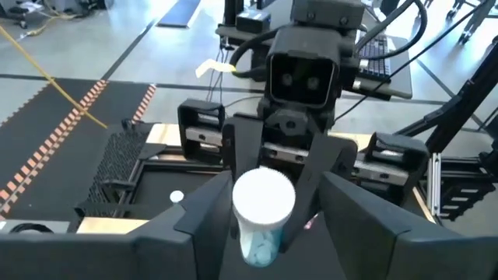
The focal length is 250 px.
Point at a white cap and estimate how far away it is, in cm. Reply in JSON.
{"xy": [263, 195], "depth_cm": 10.5}
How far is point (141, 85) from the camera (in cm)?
243.0
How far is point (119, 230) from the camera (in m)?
0.39
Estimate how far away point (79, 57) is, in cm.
275.1
